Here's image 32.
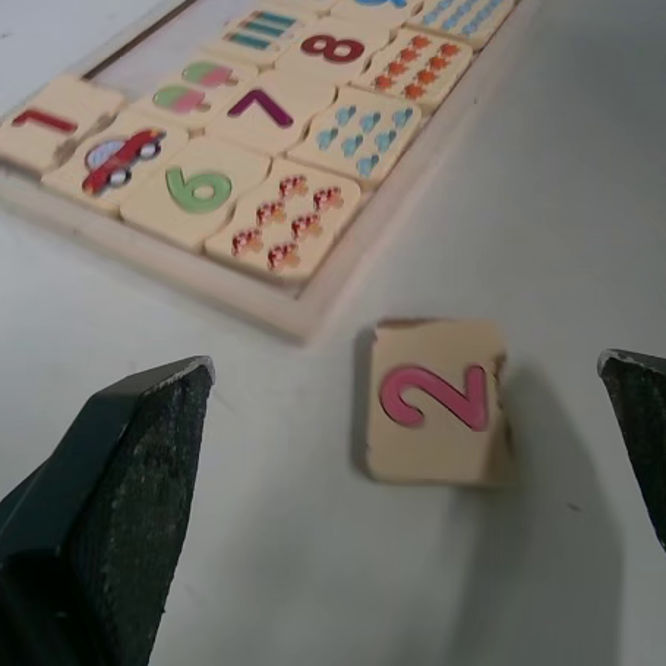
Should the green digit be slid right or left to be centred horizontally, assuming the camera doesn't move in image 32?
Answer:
right
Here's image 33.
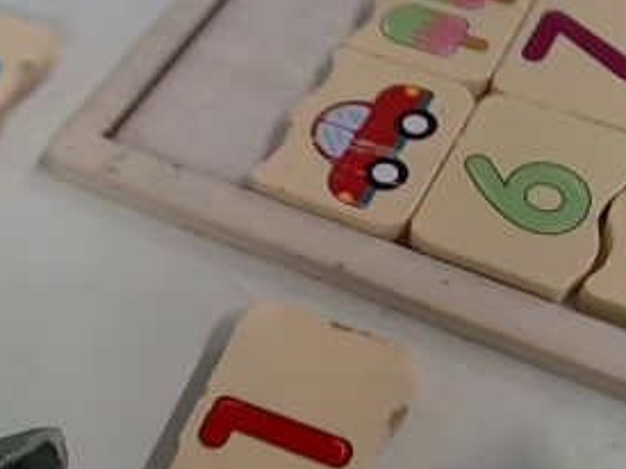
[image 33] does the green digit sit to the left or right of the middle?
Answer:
right
